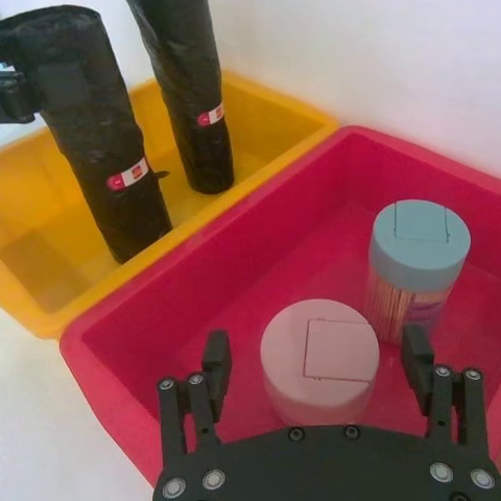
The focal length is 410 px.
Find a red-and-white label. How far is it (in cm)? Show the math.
Pixel: (123, 180)
Endpoints: (108, 187), (147, 165)
Span in the image = √((147 − 108)² + (187 − 165)²) = 45 px
Actual span ≈ 2.7 cm
Depth = focal length × actual span / span in the image = 410 × 2.7 / 45 = 24.6 cm
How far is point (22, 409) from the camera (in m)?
0.239
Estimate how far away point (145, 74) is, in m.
0.453
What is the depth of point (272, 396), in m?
0.169
